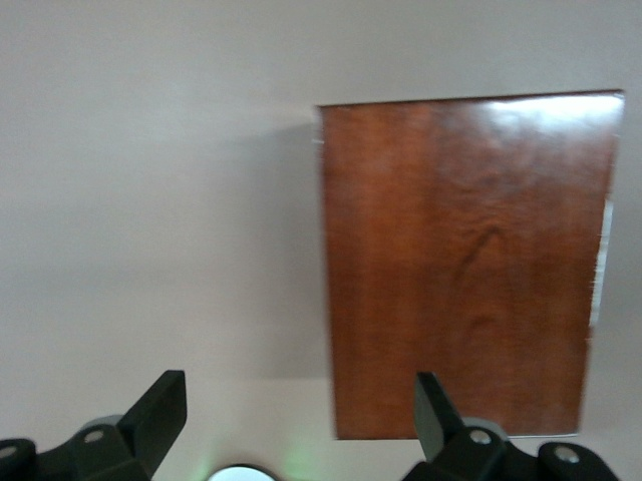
point (535,233) distance from point (616,263) (cm): 32.0
distance from camera to point (590,444) (cm): 64.0
camera depth of point (616,263) (cm): 56.6
